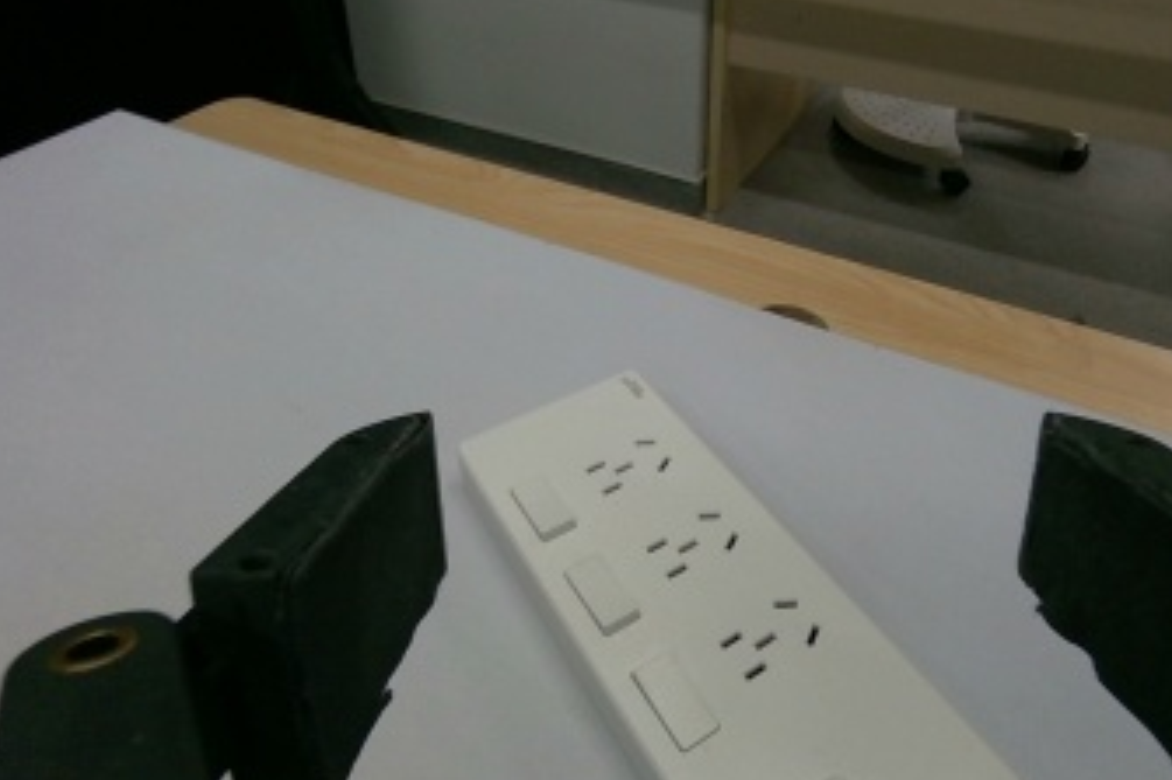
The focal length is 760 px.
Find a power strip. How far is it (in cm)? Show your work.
Pixel: (711, 603)
Edges: (627, 726), (809, 556)
Apparent size = sqrt((809 - 627)**2 + (726 - 556)**2) = 249 px
Actual size ~ 8.4 cm
Depth = focal length * actual size / apparent size = 760 * 8.4 / 249 = 25.6 cm
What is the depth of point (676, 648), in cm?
24.1
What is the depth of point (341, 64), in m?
1.555
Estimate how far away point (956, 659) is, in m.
0.265
